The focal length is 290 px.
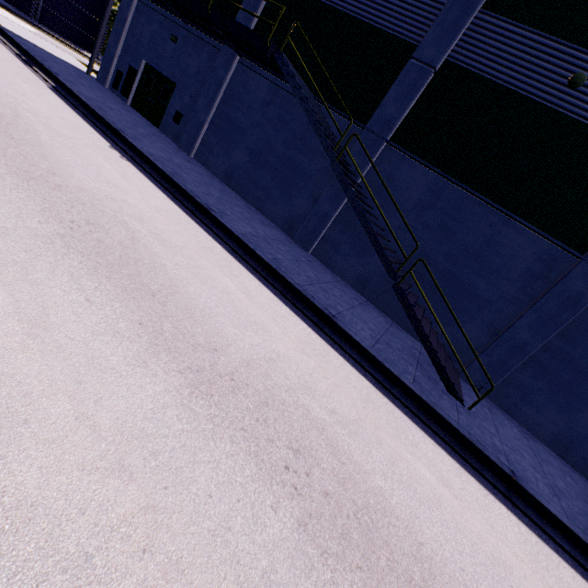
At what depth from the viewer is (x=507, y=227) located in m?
9.31

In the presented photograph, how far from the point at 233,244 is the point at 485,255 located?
808 centimetres

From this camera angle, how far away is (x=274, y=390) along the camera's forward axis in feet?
14.3

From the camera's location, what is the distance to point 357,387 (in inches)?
232

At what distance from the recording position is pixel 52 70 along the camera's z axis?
12211mm

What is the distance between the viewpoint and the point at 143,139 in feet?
38.4

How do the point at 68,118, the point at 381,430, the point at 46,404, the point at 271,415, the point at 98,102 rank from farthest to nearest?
1. the point at 98,102
2. the point at 68,118
3. the point at 381,430
4. the point at 271,415
5. the point at 46,404

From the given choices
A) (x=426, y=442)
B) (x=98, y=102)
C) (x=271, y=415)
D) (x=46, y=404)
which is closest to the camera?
(x=46, y=404)

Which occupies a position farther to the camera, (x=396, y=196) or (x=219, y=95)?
(x=219, y=95)

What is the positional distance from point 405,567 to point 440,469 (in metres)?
2.43

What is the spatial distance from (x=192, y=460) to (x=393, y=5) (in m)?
14.5

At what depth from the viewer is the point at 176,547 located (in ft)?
7.30

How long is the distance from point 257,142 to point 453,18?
7882mm

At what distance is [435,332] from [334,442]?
7.39 meters

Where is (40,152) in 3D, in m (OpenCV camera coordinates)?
(-5.37, -3.01, 6.23)

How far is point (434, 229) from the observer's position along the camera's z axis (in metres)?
10.2

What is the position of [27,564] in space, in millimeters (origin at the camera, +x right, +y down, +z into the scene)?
(-1595, 1617, 1757)

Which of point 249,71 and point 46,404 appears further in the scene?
point 249,71

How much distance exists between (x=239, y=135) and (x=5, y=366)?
13.4m

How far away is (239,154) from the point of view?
13.5 m

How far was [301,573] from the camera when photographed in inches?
101

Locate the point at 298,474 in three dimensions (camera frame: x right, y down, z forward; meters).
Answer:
(0.05, 2.08, 3.39)

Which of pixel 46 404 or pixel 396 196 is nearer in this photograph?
pixel 46 404
